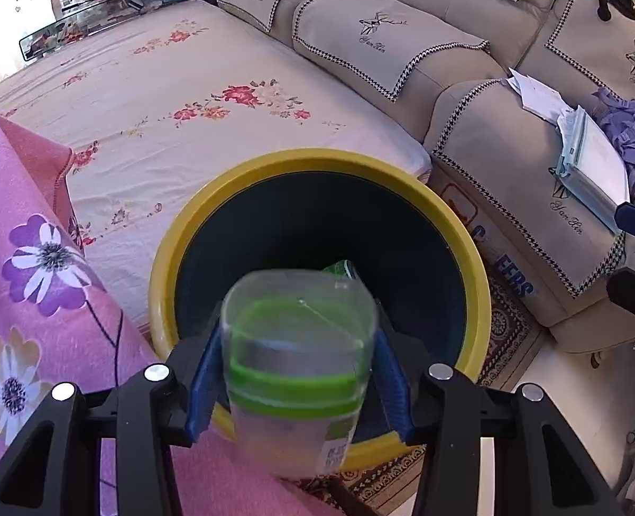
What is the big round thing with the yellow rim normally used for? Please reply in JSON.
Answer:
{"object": "bin", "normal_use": "holding rubbish or other discarded items"}
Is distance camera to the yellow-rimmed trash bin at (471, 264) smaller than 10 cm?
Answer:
No
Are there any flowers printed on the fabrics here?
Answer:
Yes, there are flowers printed on the fabrics.
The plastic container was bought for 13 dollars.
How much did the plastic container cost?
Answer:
13 dollars
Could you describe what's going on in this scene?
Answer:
A gripper with black arms and blue pads holds a clear plastic container with green bands over an open, dark bin. Around it are a pale sheet with red flowers, a pink flowered cloth, and a beige sofa with papers on it. A patterned rug and a light floor show at the lower right.
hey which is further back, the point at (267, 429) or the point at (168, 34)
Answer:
point at (168, 34)
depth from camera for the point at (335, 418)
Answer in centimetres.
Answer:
9.0
